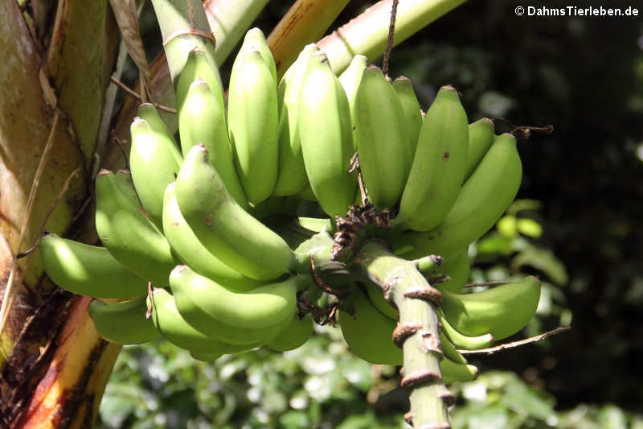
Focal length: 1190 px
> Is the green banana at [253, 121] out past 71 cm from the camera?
yes
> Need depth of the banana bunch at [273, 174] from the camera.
94 cm
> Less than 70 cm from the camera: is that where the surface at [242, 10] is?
no
